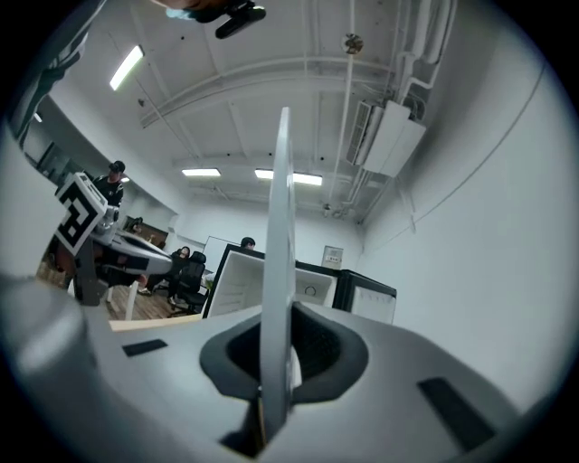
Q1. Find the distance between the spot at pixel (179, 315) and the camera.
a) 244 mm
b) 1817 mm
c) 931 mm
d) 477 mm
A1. b

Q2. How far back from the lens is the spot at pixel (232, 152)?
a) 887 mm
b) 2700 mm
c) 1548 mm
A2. b

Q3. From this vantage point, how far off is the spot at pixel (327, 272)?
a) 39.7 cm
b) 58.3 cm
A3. a

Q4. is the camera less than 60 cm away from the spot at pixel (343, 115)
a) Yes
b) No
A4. b

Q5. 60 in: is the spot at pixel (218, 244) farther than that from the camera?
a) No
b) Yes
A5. b

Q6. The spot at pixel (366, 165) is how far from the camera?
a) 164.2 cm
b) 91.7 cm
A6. a

